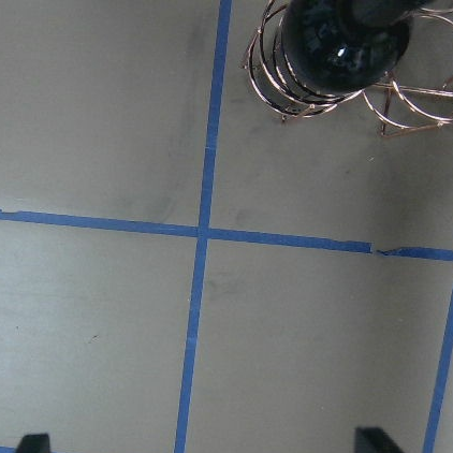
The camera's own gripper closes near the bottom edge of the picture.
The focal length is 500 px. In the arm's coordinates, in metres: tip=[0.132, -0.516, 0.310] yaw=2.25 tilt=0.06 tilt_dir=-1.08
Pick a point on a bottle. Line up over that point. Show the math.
Bottle: pixel (339, 43)
Going straight down, the gripper lands at: (195, 292)
Gap right in the image ≈ 0.079 m
Gap up in the image ≈ 0.164 m
Image right, in the arm's axes = (cos(yaw), sin(yaw)) = (cos(2.25), sin(2.25)) = (-0.628, 0.778)
Image up, in the arm's axes = (-sin(yaw), cos(yaw)) = (-0.778, -0.628)
Move = gap right × image right + gap up × image up = 0.079 × (-0.628, 0.778) + 0.164 × (-0.778, -0.628) = (-0.177, -0.042) m
Target = tip + move = (0.132, -0.516) + (-0.177, -0.042) = (-0.045, -0.558) m
Length of the move = √((-0.177)² + (-0.042)²) = 0.182 m
Lined up already (within 0.02 m)? 0.182 ≥ 0.02, so no
